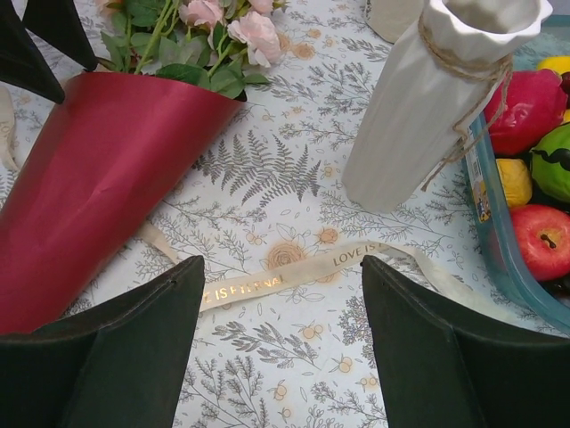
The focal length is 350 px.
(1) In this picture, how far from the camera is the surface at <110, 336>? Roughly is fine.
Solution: About 3 in.
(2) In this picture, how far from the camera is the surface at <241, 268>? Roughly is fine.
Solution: About 15 in.
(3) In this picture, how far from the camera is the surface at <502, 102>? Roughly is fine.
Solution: About 10 in.
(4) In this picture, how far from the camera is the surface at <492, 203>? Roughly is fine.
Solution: About 13 in.
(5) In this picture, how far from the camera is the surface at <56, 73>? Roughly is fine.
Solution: About 18 in.
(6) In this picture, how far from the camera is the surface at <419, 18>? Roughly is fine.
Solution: About 8 in.
